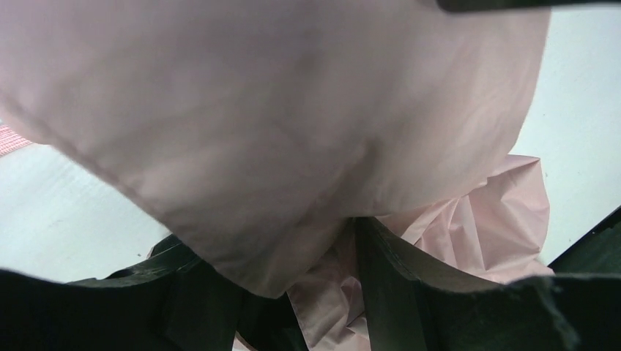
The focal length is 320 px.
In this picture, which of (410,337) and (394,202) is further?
(394,202)

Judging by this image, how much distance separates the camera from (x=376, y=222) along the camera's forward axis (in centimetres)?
12.2

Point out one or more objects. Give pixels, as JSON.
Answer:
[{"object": "umbrella", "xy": [278, 124]}]

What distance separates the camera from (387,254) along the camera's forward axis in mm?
90

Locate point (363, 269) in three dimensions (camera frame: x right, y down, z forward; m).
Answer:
(0.018, 0.034, 0.119)

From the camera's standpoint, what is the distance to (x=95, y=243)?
162 mm

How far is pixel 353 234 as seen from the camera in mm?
142

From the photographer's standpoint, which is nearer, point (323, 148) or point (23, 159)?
point (323, 148)

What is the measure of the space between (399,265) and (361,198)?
32 millimetres

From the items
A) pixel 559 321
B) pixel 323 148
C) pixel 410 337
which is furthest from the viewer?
pixel 323 148

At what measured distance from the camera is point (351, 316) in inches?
5.87

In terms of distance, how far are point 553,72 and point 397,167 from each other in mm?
166

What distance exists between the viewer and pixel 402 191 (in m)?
0.111

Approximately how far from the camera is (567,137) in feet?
0.700

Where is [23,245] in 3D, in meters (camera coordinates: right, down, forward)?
(-0.143, 0.032, 0.154)

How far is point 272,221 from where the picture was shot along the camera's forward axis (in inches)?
3.86

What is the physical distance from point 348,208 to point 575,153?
0.204 metres

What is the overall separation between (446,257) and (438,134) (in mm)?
90
